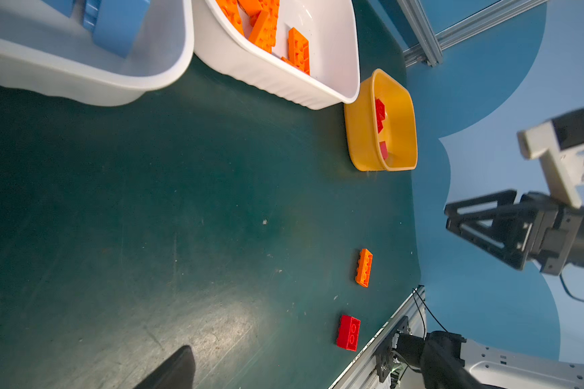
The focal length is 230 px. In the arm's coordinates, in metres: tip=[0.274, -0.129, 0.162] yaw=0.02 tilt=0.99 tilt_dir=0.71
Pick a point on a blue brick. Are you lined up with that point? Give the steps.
Blue brick: at (122, 14)
Going straight down, the gripper lands at: (173, 290)
Offset right in the image ~ -0.053 m
Offset up in the image ~ 0.167 m
Image right, in the arm's axes = (cos(yaw), sin(yaw)) = (cos(0.02), sin(0.02)) = (1.000, 0.020)
Image up, in the arm's axes = (-sin(yaw), cos(yaw)) = (-0.020, 1.000)
Move = offset right * image right + offset up * image up = -0.053 * (1.000, 0.020) + 0.167 * (-0.020, 1.000) = (-0.056, 0.166) m
Goal = tip + move = (0.274, -0.129) + (-0.056, 0.166) = (0.218, 0.037) m
Length of the move = sqrt((-0.056)**2 + 0.166**2) = 0.175 m
Lined up (within 0.02 m)? 0.175 >= 0.02, so no
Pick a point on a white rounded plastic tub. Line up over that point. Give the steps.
White rounded plastic tub: at (322, 19)
Going straight down, the gripper lands at: (173, 290)
Offset right in the image ~ 0.175 m
Offset up in the image ~ 0.345 m
Image right, in the arm's axes = (cos(yaw), sin(yaw)) = (cos(0.02), sin(0.02)) = (1.000, 0.020)
Image up, in the arm's axes = (-sin(yaw), cos(yaw)) = (-0.020, 1.000)
Move = offset right * image right + offset up * image up = 0.175 * (1.000, 0.020) + 0.345 * (-0.020, 1.000) = (0.168, 0.348) m
Goal = tip + move = (0.274, -0.129) + (0.168, 0.348) = (0.442, 0.219) m
Length of the move = sqrt(0.168**2 + 0.348**2) = 0.386 m
Lined up before moving (within 0.02 m)? 0.386 >= 0.02, so no
